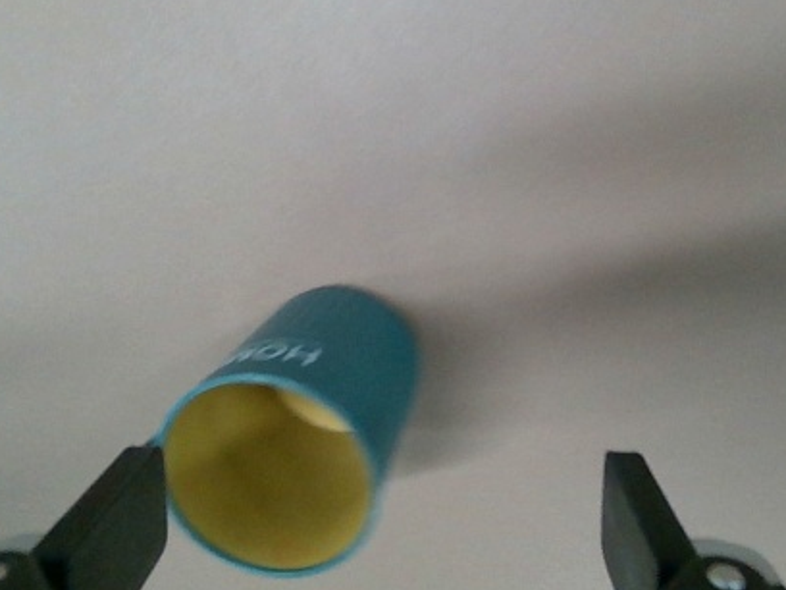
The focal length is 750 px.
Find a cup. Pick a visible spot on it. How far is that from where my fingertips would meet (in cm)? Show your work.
Where the fingertips would meet: at (393, 467), depth ≈ 16.4 cm
Cup: at (286, 419), depth ≈ 33.4 cm
Forward = object depth - fingertip depth = 33.4 - 16.4 = 17.0 cm
Right of the fingertips ≈ -5.9 cm
Down from the fingertips ≈ 4.1 cm
Distance = √(forward² + right² + down²) = √(17.0² + (-5.9)² + 4.1²) = 18.5 cm
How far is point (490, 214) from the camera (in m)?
0.325
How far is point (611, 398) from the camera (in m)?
0.336
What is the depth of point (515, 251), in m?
0.327
